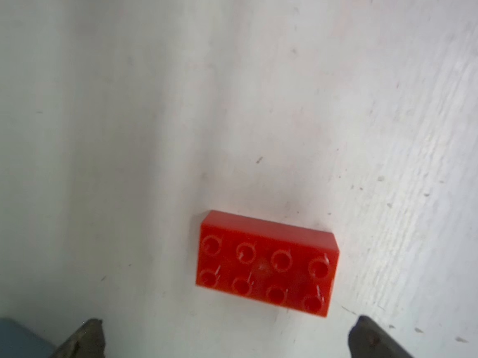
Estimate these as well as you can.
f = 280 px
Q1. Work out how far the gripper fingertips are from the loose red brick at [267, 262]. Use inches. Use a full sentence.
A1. The gap from the gripper tips to the loose red brick at [267, 262] is around 1.5 in.

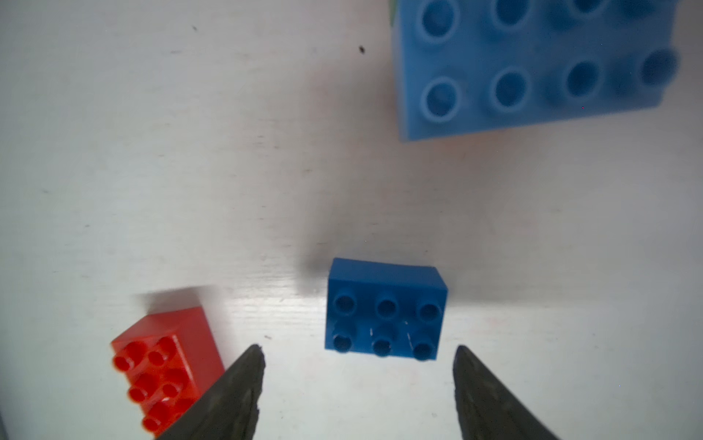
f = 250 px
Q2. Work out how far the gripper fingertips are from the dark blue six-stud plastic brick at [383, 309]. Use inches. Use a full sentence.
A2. The gap from the gripper tips to the dark blue six-stud plastic brick at [383, 309] is around 0.8 in.

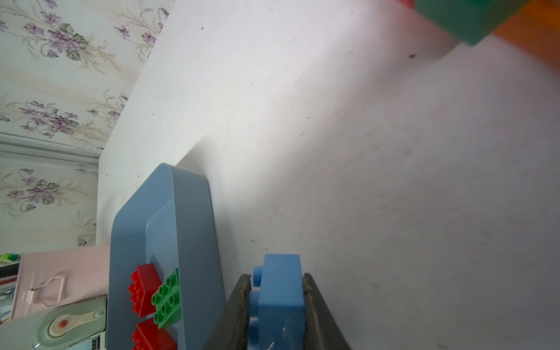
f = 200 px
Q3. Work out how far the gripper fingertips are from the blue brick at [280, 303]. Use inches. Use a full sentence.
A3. The gap from the gripper tips to the blue brick at [280, 303] is around 1.0 in.

